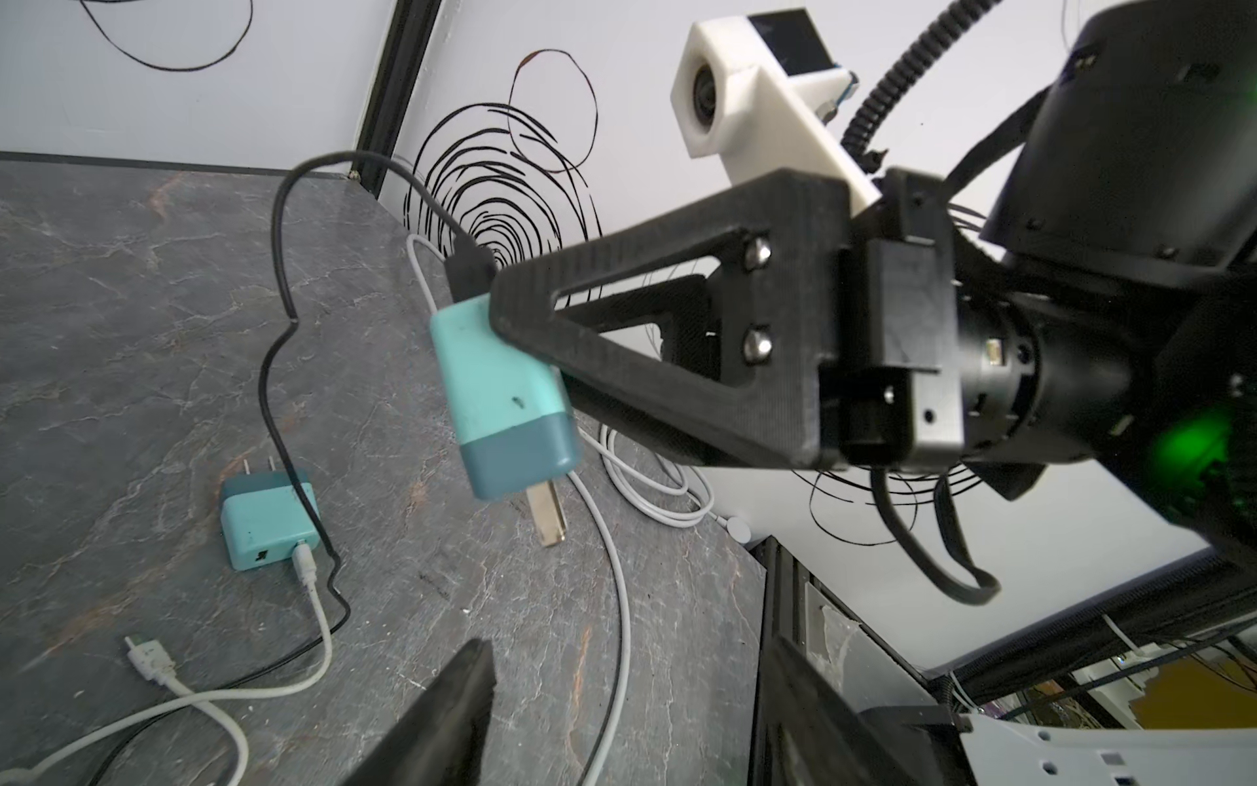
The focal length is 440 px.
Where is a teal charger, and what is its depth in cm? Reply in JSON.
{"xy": [502, 394], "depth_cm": 10.4}
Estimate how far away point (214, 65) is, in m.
0.414
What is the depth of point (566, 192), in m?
0.543
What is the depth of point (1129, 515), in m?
0.457
